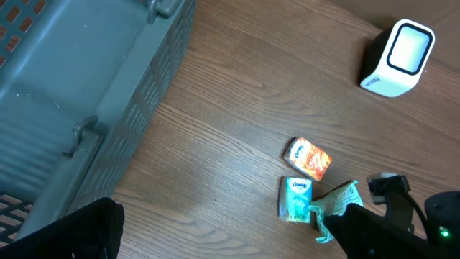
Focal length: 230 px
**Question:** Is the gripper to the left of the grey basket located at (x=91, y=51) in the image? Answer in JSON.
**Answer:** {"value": false}

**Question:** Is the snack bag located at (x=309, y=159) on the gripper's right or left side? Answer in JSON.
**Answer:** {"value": "right"}

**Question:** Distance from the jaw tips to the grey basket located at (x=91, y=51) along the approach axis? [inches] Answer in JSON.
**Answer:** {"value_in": 13.4}

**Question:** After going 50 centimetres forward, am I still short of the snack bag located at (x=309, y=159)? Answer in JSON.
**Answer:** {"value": false}

